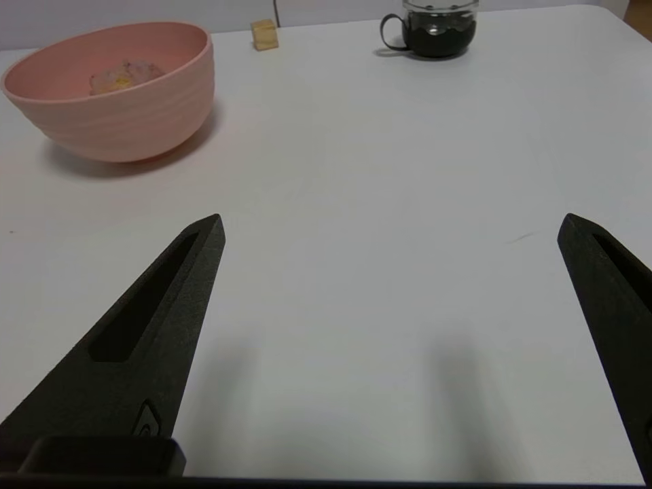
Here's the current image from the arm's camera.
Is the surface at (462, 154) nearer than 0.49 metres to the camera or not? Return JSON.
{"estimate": true}

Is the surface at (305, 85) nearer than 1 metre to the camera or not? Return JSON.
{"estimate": true}

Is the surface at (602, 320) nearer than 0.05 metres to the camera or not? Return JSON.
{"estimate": false}

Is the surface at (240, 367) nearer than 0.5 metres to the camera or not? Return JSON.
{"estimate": true}

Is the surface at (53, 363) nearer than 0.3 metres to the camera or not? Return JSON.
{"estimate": true}

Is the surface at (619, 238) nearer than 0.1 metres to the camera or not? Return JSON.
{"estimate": false}

